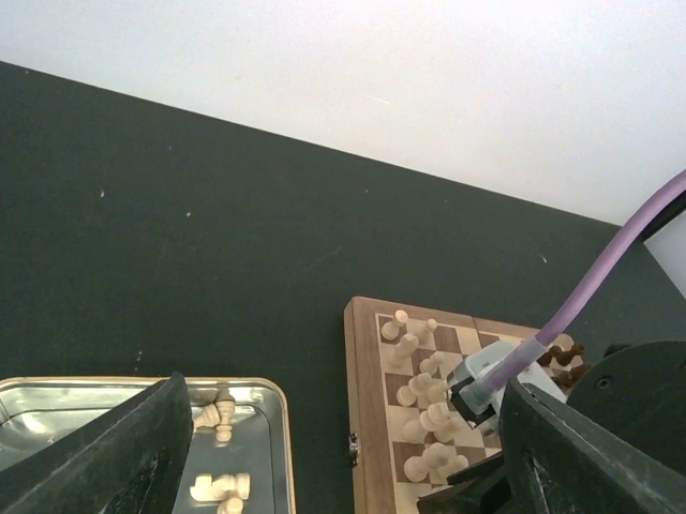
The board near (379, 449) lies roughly 27 cm from the fingertips.
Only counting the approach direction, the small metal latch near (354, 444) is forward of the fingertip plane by 17 cm.
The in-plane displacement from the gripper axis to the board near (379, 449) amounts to 3 cm right and 21 cm down.
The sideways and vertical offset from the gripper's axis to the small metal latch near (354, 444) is 1 cm right and 21 cm down.
